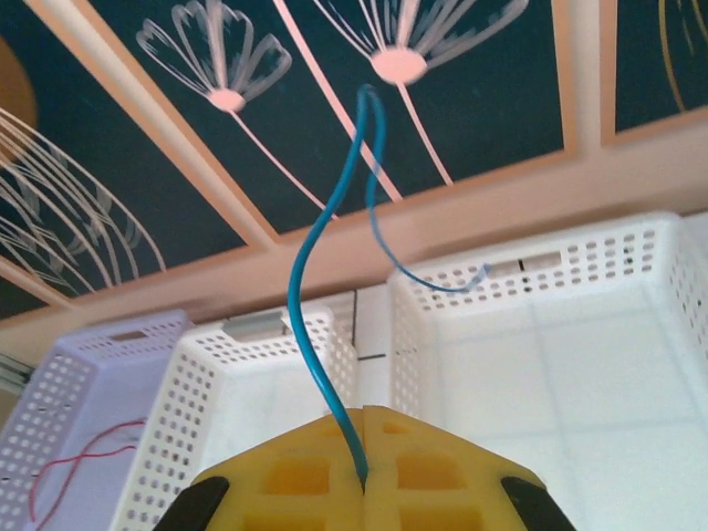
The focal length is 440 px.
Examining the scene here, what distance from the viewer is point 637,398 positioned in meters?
0.35

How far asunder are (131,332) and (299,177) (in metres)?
0.34

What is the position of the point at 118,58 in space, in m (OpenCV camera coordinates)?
(-0.189, -0.170, 0.348)

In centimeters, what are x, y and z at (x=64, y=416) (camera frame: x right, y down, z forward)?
(-41.1, 20.8, 61.5)

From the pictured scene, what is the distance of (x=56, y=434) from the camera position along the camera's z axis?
602mm

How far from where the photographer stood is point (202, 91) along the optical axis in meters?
0.37

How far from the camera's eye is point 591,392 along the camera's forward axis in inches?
14.63

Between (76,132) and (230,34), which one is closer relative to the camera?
(230,34)

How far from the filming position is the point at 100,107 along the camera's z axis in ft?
1.25

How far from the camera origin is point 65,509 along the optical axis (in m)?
0.54

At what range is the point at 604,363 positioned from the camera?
38.0 cm

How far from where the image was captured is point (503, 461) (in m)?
0.07

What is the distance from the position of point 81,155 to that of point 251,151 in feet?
0.56

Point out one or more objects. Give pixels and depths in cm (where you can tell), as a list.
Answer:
- blue cable (297,290)
- lilac basket (66,387): 62.7 cm

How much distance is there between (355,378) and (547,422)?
19.1 centimetres

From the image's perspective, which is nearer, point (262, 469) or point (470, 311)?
point (262, 469)

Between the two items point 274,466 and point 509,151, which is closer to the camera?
point 274,466

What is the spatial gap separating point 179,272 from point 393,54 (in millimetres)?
379
